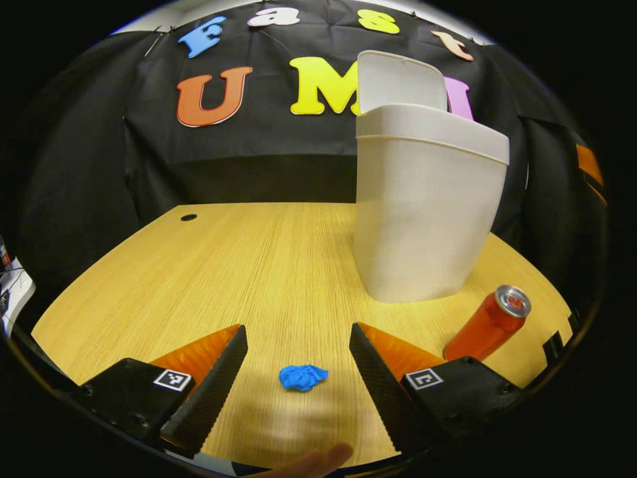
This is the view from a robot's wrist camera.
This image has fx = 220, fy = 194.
> Next, the distance between point <221, 390> and point <317, 318>. Use centimetres. Digits only.
17.0
> Check which of the crumpled paper at <304, 377> and point <317, 318> is farther from the camera.
point <317, 318>
> Estimate the distance from the camera to point <221, 390>. Use centimetres. Digits only.
7.6
> Tell me: point <296, 234> or point <137, 334>, which is nearer the camera?
point <137, 334>
> Estimate how far from the lens point <133, 219> is. Use centimetres. Digits only.
57.8
> Estimate the distance that separates the crumpled paper at <304, 377> and point <137, 334>. Use centimetres. Digits only.
21.4
> Is it the case that point <317, 89> is closer to the camera than point <148, 358>? Answer yes or no.
no
